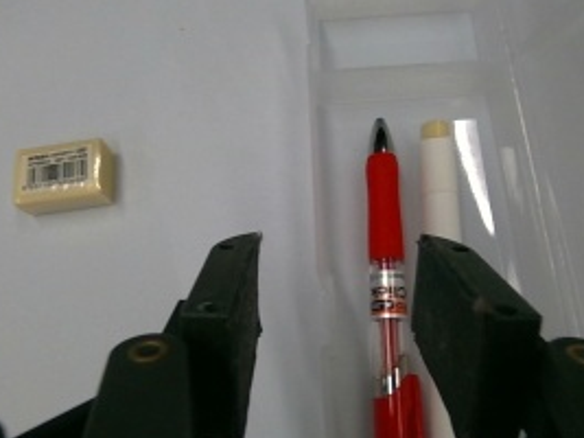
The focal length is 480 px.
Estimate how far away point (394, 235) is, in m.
0.16
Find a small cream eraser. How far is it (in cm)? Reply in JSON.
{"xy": [64, 174], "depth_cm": 17.3}
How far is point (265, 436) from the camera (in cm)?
15.2
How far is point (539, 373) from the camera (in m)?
0.07
